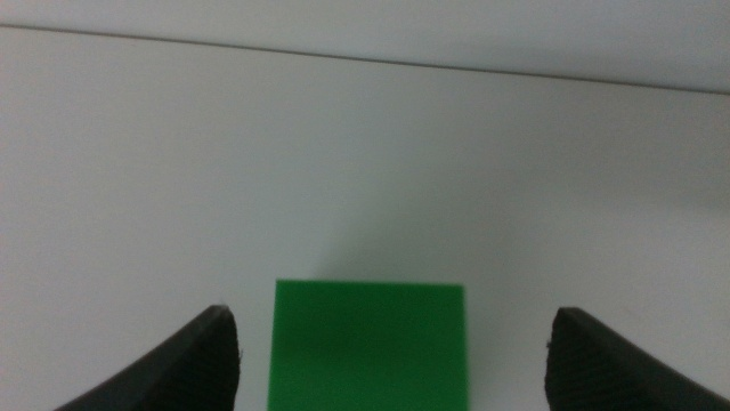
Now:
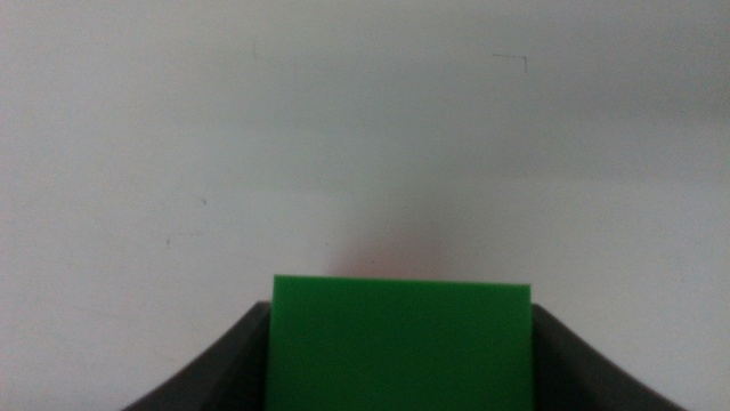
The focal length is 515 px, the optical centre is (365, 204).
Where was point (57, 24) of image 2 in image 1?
out of view
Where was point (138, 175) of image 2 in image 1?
out of view
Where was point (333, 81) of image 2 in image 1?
out of view
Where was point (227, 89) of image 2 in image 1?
out of view
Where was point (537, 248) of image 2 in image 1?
out of view
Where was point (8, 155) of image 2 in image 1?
out of view
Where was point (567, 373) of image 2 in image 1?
on the gripper
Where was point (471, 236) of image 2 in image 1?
out of view
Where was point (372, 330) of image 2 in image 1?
moved
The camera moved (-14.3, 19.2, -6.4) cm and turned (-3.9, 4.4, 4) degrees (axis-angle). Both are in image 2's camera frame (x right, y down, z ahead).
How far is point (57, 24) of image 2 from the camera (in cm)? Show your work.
Match in image 1: out of view, so can't triangulate
Depth by eye ≈ 20.6 cm
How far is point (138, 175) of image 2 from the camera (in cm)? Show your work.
Match in image 1: out of view, so can't triangulate
Depth by eye ≈ 19.8 cm
